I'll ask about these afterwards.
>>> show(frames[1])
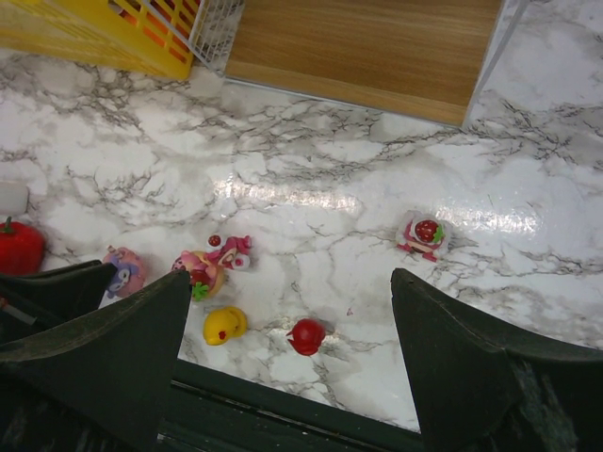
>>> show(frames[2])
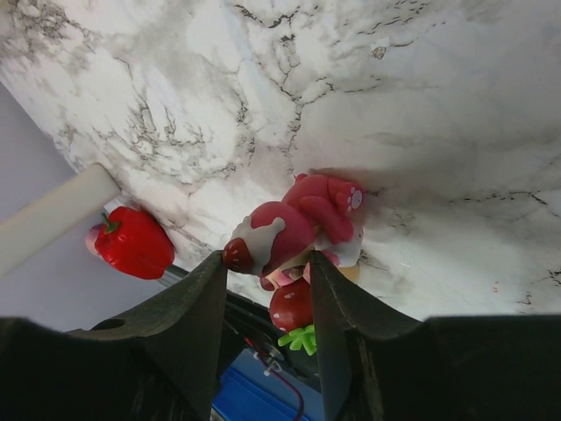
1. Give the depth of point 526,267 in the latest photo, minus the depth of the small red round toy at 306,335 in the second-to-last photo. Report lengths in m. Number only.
-0.254
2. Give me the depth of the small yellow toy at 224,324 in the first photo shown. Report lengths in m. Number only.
0.405
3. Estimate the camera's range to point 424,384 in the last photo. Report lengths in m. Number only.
0.035
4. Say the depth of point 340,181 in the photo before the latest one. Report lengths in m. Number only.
0.427
